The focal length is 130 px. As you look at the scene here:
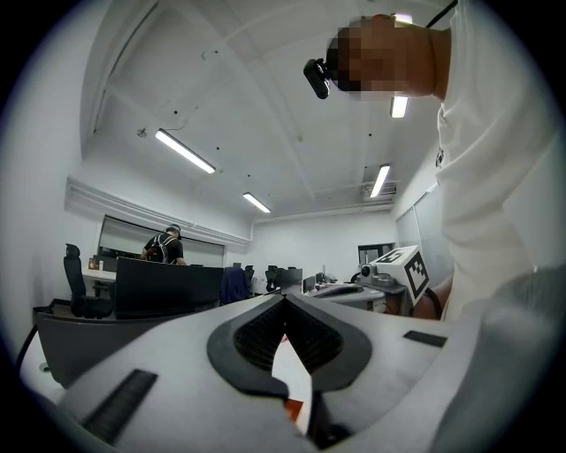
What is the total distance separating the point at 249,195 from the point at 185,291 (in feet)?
9.335

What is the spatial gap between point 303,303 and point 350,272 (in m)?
4.091

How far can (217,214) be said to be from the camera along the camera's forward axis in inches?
152.16

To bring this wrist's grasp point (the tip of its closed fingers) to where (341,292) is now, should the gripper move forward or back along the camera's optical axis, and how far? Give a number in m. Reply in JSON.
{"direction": "forward", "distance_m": 0.092}

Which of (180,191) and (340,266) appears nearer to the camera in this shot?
(180,191)

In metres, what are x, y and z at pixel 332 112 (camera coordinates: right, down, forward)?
(0.819, -1.931, 1.792)

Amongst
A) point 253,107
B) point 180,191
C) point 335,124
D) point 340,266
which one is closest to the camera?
point 253,107

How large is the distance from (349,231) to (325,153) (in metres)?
2.377

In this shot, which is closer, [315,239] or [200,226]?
[200,226]

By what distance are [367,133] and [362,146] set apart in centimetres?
32.8

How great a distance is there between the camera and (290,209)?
4.750m

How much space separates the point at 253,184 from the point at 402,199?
4.007 meters

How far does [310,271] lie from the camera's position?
3.901 metres

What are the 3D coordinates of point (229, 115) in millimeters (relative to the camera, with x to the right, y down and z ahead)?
(-923, -1884, 1790)

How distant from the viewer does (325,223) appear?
13.752 feet

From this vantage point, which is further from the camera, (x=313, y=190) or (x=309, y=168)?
(x=313, y=190)

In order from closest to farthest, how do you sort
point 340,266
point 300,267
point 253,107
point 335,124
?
point 253,107, point 335,124, point 340,266, point 300,267

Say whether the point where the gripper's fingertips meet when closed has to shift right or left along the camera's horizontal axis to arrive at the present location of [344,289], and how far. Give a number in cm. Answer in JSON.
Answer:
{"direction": "right", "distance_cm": 9.5}

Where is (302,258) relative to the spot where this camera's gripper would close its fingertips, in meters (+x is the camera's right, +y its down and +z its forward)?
(0.565, 0.978, 4.010)

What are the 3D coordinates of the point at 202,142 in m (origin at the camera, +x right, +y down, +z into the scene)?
(-1.662, -1.716, 2.201)

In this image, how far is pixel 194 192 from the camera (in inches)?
127.76

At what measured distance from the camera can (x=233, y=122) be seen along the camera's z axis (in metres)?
1.932

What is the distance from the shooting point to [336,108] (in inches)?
67.13

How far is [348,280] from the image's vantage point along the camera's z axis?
3437 mm

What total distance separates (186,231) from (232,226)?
1.619 metres

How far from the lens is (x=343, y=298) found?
0.155 meters

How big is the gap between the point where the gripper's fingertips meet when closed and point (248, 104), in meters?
2.584
